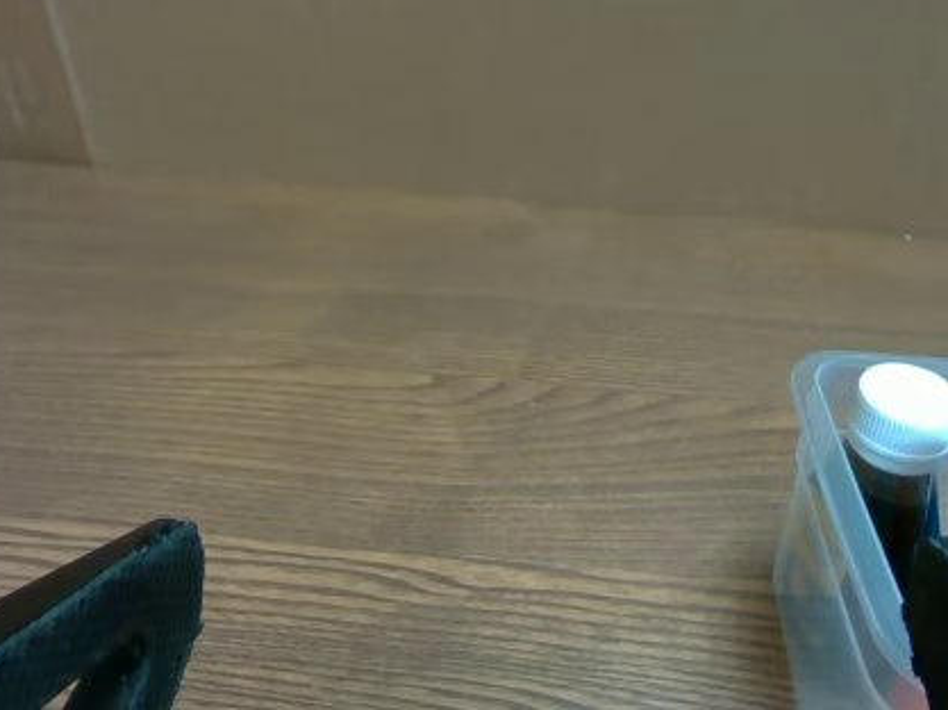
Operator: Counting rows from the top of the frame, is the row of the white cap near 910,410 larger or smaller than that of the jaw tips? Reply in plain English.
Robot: The row number is smaller for the white cap near 910,410.
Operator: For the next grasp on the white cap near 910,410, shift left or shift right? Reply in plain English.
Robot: Relative to my fingers, the white cap near 910,410 is on my right.
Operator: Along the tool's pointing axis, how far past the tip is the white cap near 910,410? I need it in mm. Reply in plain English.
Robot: The axial distance from the jaws to the white cap near 910,410 is 104 millimetres.
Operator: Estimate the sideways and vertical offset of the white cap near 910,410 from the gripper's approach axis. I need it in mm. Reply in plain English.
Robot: Aligning the claw with the white cap near 910,410 in the gripper frame takes 102 millimetres right and 47 millimetres down.
